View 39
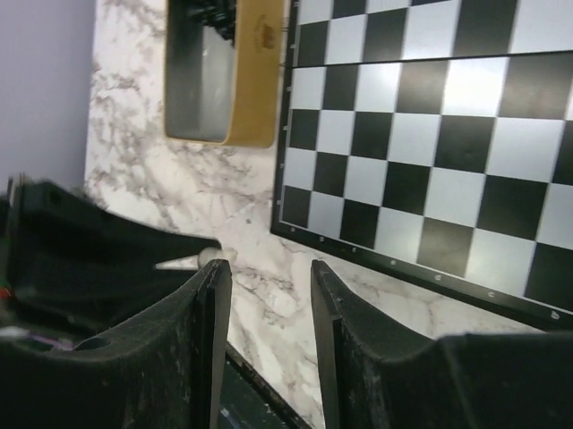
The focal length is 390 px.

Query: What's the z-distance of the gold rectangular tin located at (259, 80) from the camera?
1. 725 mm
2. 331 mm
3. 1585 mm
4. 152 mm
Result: 2.
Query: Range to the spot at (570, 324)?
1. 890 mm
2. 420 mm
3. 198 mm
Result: 3.
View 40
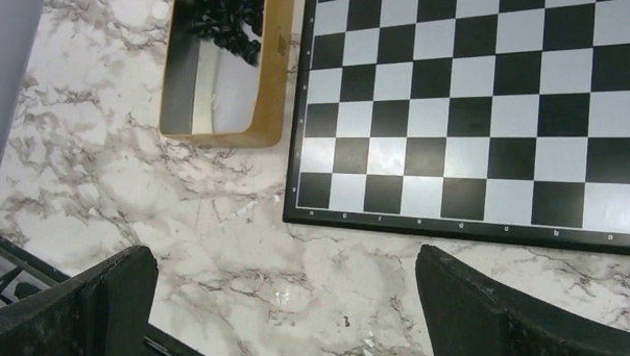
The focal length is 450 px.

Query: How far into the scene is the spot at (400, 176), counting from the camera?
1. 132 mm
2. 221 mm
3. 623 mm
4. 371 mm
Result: 4.
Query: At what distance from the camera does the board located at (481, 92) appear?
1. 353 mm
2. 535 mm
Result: 1.
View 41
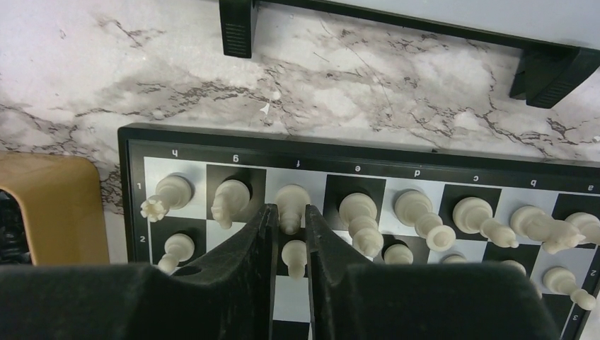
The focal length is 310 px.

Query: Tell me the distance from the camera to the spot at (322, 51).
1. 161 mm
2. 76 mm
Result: 1.
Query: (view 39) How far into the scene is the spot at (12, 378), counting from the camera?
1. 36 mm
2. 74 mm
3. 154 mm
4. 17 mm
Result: 1.
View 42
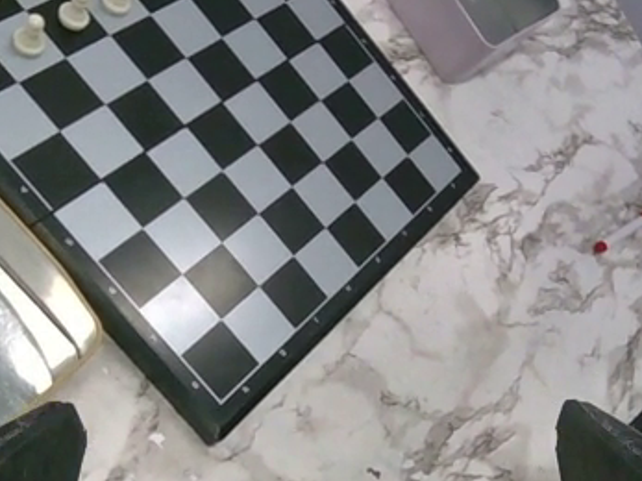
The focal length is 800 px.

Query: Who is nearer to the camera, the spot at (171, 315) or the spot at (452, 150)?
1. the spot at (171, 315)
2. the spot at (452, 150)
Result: 1.
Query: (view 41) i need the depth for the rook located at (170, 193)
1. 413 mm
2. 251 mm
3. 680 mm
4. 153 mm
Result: 4.
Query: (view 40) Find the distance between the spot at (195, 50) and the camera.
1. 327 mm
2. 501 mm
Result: 2.
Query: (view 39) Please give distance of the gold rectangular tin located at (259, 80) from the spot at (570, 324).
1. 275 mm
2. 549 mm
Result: 1.
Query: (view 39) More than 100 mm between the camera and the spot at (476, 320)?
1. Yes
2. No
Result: 1.
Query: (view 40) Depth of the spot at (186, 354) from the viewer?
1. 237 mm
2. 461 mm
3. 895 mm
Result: 2.
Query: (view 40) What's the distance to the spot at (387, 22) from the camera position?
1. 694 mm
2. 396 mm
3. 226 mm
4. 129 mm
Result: 2.
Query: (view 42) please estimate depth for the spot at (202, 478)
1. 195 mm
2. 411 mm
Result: 2.
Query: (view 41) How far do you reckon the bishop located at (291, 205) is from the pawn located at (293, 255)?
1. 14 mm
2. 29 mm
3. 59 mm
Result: 2.
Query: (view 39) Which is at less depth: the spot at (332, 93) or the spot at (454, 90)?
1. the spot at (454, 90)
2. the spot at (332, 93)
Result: 1.
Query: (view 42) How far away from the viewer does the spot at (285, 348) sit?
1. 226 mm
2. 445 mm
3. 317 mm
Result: 2.
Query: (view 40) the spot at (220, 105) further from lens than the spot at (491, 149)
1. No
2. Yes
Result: 2.
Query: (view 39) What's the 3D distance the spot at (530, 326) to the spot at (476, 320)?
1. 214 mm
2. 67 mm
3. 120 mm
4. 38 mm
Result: 4.
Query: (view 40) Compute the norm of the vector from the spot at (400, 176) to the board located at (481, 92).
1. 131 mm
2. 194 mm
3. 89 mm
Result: 3.
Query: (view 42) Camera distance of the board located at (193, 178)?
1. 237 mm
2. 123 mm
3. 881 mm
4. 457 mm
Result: 4.
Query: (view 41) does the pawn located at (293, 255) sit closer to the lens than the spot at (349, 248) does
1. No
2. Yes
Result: 1.
